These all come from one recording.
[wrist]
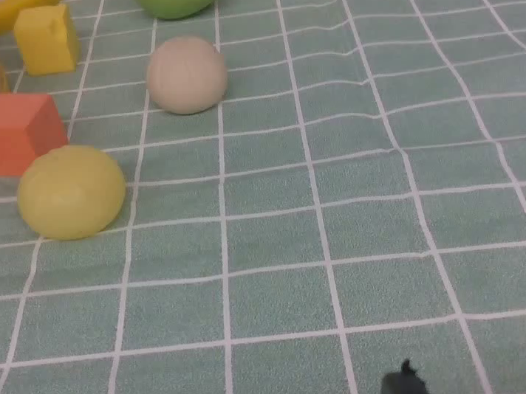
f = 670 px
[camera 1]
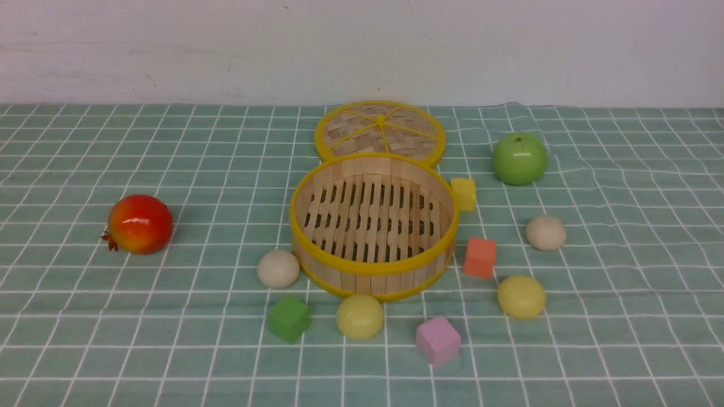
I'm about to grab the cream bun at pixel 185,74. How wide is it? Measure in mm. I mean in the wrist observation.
50
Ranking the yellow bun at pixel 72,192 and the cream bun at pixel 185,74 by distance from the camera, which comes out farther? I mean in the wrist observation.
cream bun
